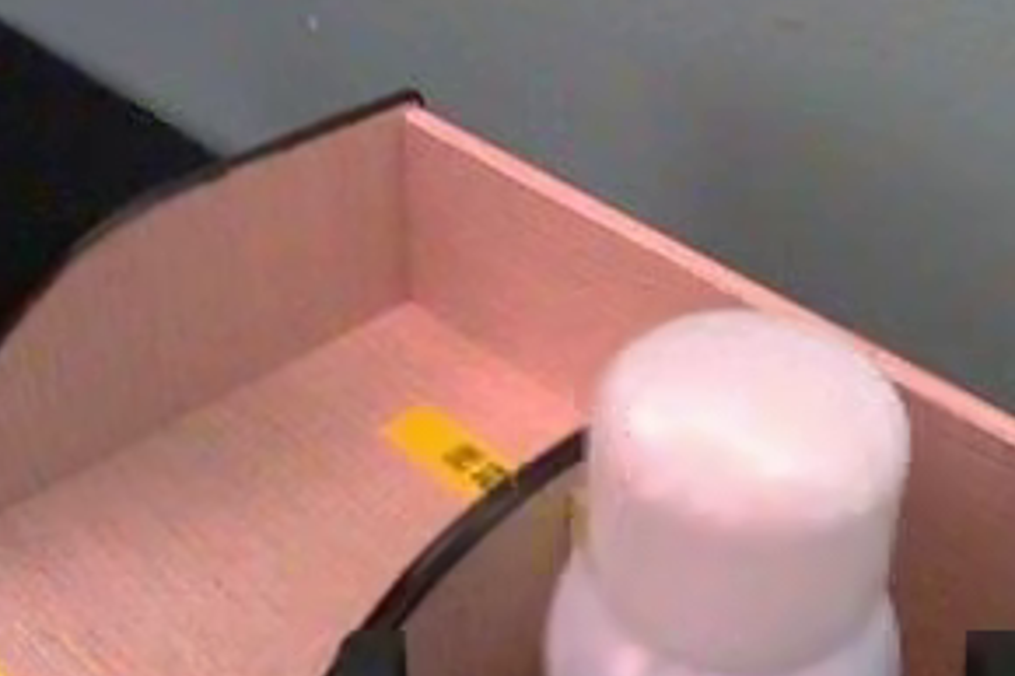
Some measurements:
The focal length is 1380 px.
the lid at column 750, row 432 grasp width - 1.3 inches
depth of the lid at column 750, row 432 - 5.7 inches
